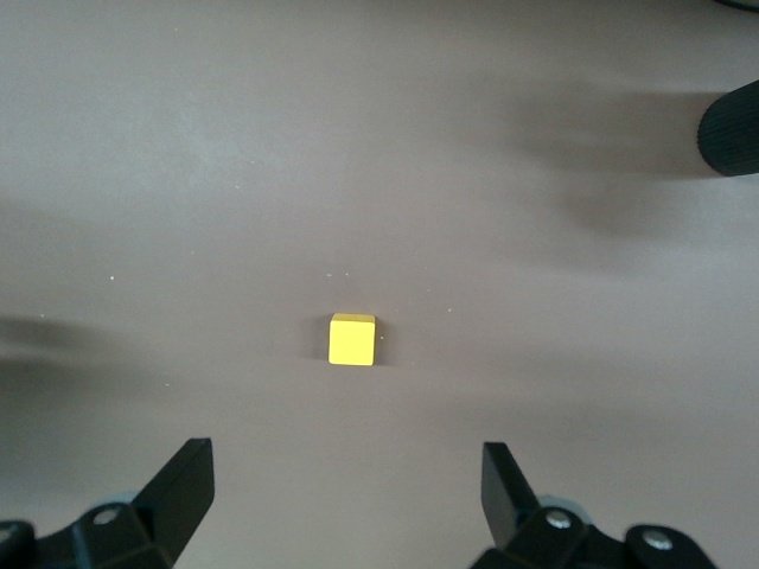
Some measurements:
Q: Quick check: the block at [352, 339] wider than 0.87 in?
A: yes
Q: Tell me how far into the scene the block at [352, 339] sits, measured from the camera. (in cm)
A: 51.4 cm
